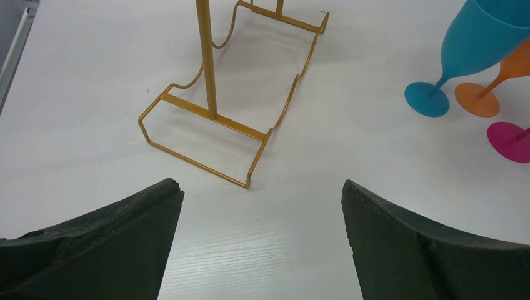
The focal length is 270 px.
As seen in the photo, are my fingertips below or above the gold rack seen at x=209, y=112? below
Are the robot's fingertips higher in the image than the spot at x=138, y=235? yes
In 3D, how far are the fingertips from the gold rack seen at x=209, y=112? 8.1 inches
